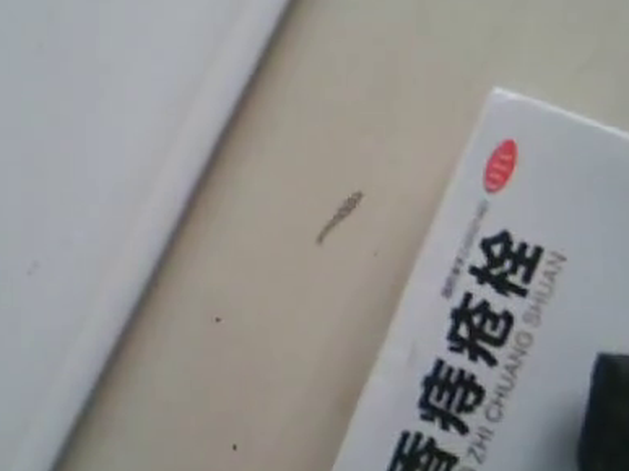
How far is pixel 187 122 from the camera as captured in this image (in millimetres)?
160

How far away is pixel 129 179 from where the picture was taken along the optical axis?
0.531ft

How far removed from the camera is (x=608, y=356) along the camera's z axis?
0.12 metres

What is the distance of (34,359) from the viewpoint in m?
0.16

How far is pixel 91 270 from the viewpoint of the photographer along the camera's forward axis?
0.16m

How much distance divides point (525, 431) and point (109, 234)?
0.09 metres

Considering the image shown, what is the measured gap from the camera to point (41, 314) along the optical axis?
0.16 meters

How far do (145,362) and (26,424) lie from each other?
28mm

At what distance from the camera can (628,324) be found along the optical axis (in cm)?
12.2

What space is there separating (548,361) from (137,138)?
0.09 metres

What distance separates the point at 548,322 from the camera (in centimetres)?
12.3

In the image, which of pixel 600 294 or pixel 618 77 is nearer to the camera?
pixel 600 294

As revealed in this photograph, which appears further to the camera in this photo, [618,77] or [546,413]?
[618,77]

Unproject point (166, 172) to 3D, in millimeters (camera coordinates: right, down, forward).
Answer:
(-30, -13, 160)

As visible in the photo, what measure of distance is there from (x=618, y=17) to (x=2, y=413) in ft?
0.46

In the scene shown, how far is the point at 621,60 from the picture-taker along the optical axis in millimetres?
148

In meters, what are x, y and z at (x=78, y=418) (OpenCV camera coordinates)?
(-0.047, 0.036, 0.160)

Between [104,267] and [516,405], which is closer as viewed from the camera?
[516,405]

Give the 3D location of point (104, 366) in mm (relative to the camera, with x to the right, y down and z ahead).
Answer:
(-42, 26, 160)
